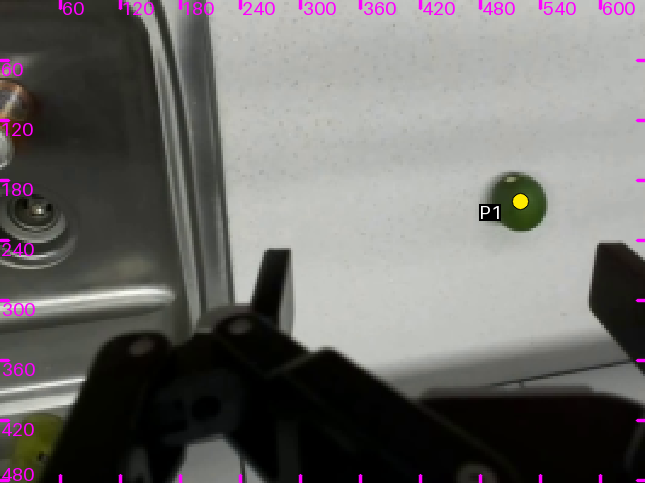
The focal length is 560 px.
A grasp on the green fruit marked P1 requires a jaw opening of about 0.06 m.
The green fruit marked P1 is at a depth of 0.59 m.
